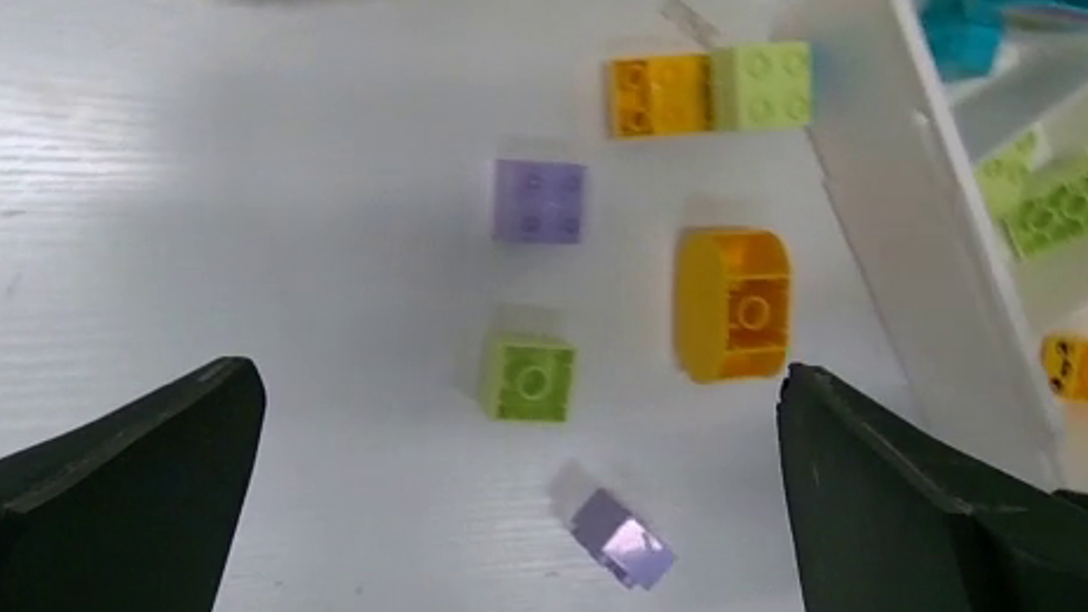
Q: Does nudging the pale purple lego seen at (x=538, y=195) on its left side, as the camera sees it, move it closer or farther, relative to the yellow lego seen at (x=732, y=331)?
A: Closer
Q: In a pixel editor, which arrow, right or left, would you hold to drag a marker placed on the pale purple lego seen at (x=538, y=195) over to the yellow lego seen at (x=732, y=331)?
A: Right
Q: If you swept your eyes down from the top edge of the picture, which of the yellow lego seen at (x=732, y=331) or the pale purple lego seen at (x=538, y=195) would you come to first?
A: The pale purple lego
Q: Turn the image a quarter turn counterclockwise. Which of the yellow lego seen at (x=732, y=331) or the pale purple lego seen at (x=538, y=195) would then be further left?
A: The pale purple lego
